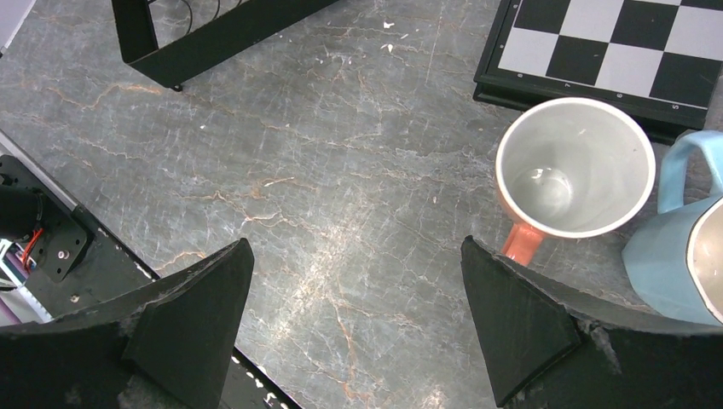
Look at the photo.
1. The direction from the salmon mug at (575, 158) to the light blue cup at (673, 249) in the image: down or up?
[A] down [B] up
[A] down
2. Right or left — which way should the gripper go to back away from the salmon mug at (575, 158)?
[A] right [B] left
[B] left
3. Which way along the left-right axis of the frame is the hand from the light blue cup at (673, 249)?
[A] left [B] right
[A] left
